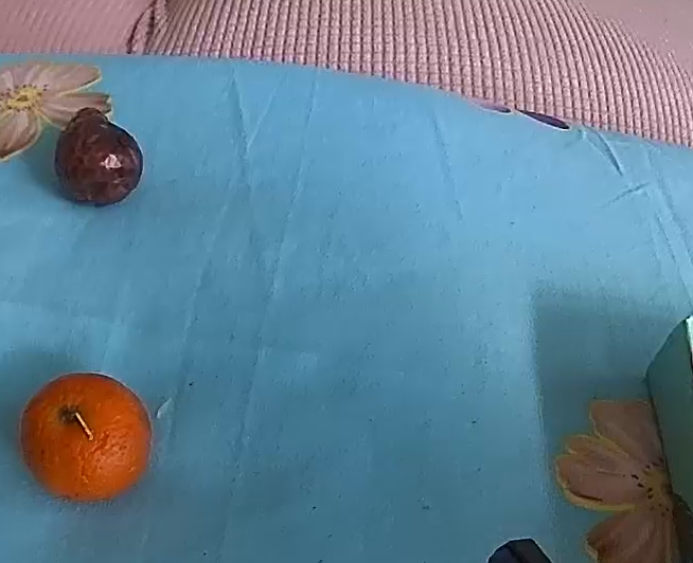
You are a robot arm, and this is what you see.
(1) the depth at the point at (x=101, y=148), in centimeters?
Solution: 22.7 cm or so.
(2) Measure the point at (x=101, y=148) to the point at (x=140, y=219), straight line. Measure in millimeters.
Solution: Just about 31 mm.
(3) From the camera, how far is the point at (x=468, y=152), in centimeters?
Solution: It's roughly 29.3 cm from the lens.
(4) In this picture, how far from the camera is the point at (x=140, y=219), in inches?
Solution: It's 9.3 in away.
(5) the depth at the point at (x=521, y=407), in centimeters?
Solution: That's 20.6 cm.
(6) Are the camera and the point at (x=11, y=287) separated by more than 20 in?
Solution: nope
